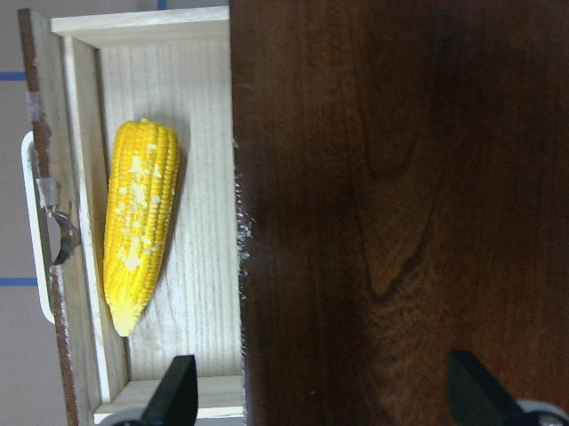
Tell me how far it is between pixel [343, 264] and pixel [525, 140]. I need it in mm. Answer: About 151 mm.
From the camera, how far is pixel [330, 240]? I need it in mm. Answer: About 283 mm.
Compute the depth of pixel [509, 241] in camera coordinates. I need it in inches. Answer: About 11.5 in.
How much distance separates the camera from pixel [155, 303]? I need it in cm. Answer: About 37.5 cm.
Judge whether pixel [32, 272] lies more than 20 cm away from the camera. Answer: Yep.
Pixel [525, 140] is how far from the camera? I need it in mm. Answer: About 282 mm.
